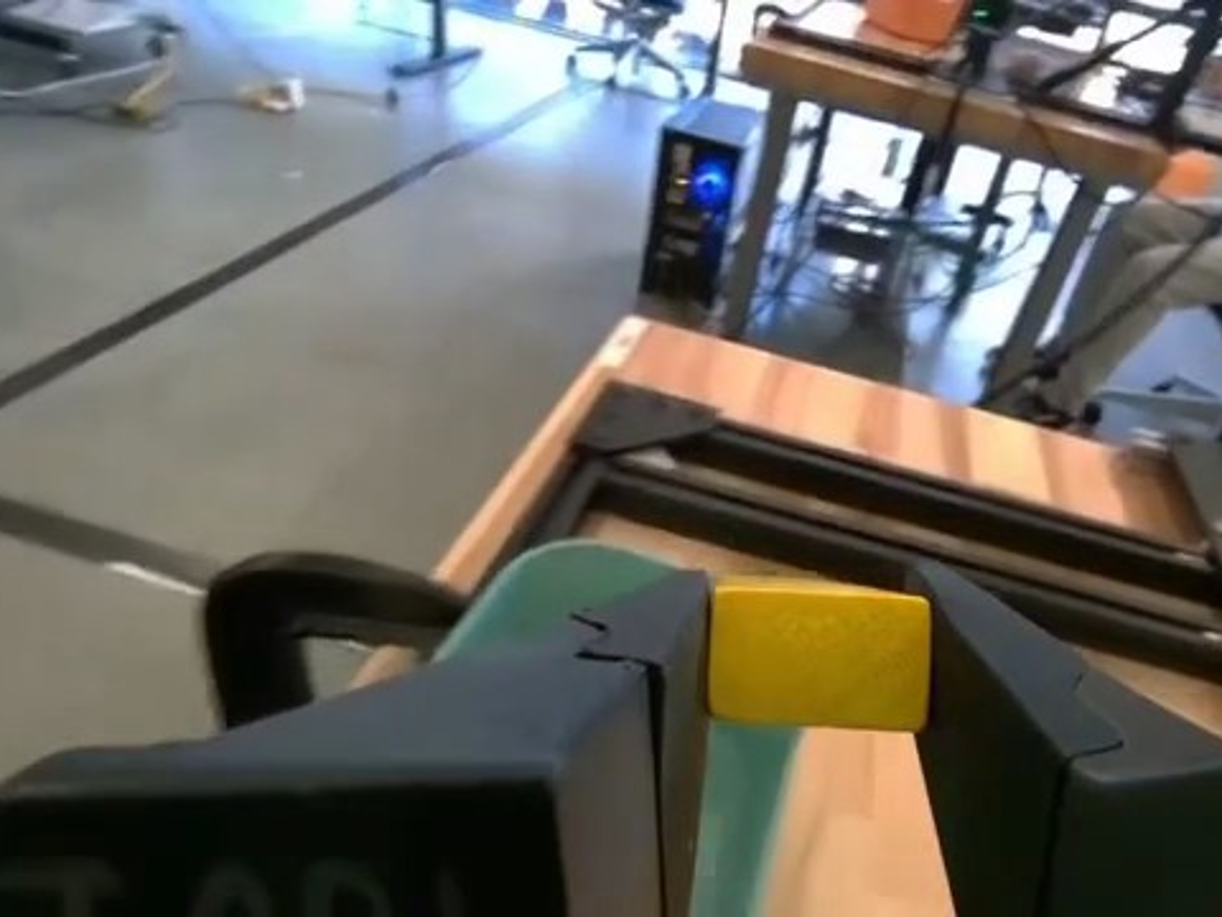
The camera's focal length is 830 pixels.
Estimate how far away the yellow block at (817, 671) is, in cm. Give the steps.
Physical size ≈ 1.6 cm
Edges: (815, 727), (822, 582)
Apparent size = √((822 − 815)² + (727 − 582)²) = 145 px
Distance from the camera = focal length × physical size ÷ apparent size = 830 × 1.6 ÷ 145 = 9.2 cm
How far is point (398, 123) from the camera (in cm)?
324.3
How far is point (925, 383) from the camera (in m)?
2.17
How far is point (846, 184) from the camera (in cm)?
294.0
